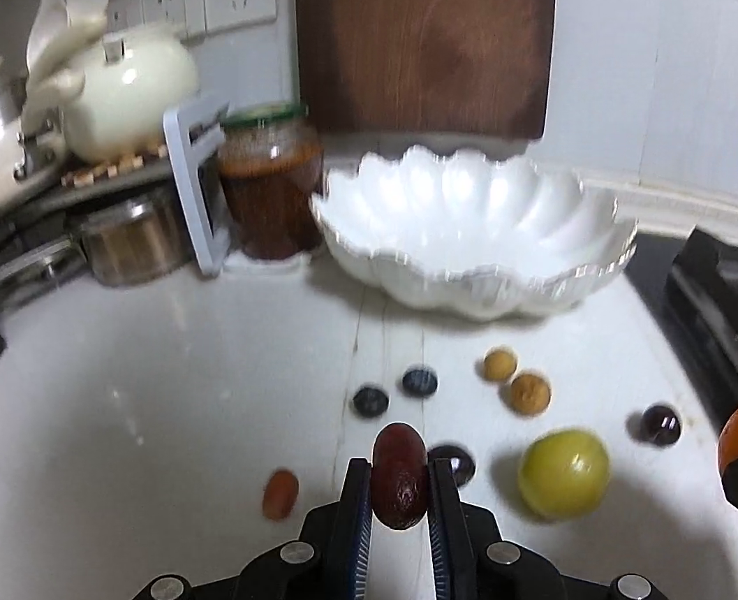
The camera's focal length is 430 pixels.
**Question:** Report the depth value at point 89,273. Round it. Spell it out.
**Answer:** Forty-six centimetres

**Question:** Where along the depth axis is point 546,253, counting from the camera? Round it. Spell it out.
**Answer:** Forty centimetres

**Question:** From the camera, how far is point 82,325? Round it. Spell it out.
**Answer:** Thirty-seven centimetres

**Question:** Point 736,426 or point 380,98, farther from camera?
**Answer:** Point 380,98

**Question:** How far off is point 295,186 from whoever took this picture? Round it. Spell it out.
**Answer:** Thirty-eight centimetres

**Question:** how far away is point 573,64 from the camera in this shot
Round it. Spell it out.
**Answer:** Forty centimetres

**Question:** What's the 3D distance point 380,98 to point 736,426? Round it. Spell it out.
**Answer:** Forty-three centimetres

